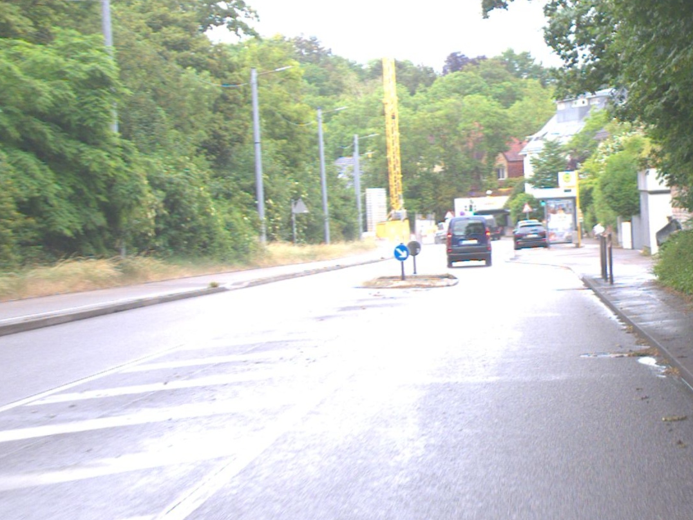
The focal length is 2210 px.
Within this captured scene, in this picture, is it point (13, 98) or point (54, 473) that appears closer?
point (54, 473)

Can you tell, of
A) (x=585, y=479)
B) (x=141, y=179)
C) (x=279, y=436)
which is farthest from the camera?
(x=141, y=179)

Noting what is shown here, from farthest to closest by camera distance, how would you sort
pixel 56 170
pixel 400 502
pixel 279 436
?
pixel 56 170 > pixel 279 436 > pixel 400 502

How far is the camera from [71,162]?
5761 centimetres

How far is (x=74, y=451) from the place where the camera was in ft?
48.9

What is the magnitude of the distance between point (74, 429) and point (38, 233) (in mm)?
38398

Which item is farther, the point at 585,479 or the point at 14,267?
the point at 14,267

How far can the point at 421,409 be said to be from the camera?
18.2 meters

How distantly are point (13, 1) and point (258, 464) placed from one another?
57421mm

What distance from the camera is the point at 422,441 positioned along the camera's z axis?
15481 millimetres

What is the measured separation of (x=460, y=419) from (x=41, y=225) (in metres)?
36.9

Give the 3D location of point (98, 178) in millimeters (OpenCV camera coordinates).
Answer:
(-6492, -2114, 57764)

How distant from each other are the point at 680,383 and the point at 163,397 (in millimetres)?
4991

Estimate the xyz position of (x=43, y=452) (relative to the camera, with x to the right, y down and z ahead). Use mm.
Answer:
(-2045, 1287, 14939)

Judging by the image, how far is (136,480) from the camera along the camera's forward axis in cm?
1314

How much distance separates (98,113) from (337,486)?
1797 inches

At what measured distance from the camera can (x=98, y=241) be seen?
2287 inches

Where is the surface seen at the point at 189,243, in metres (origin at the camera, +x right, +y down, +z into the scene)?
(-5.33, -0.56, 74.75)

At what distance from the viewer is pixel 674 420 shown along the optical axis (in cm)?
1743

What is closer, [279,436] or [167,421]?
[279,436]

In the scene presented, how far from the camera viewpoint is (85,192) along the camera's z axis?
187ft

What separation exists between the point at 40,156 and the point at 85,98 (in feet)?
12.9

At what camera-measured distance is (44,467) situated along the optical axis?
45.4ft
